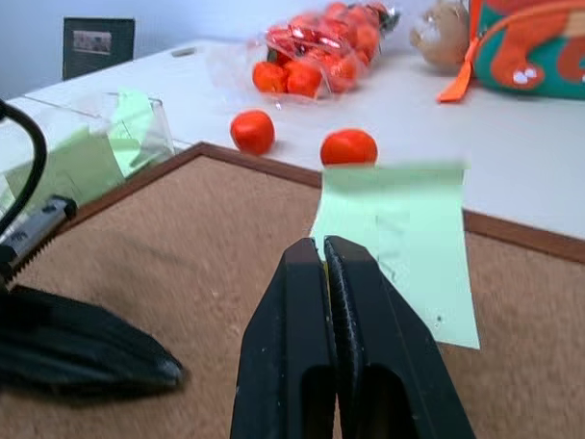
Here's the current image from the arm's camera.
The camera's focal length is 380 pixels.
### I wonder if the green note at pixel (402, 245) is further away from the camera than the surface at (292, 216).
No

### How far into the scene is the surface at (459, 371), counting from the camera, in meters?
About 0.143 m

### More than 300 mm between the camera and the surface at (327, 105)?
Yes

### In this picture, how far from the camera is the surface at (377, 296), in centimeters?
About 7.1 cm

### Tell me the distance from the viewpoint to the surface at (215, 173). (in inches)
About 11.6 in

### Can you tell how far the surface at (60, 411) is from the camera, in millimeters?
About 141 mm

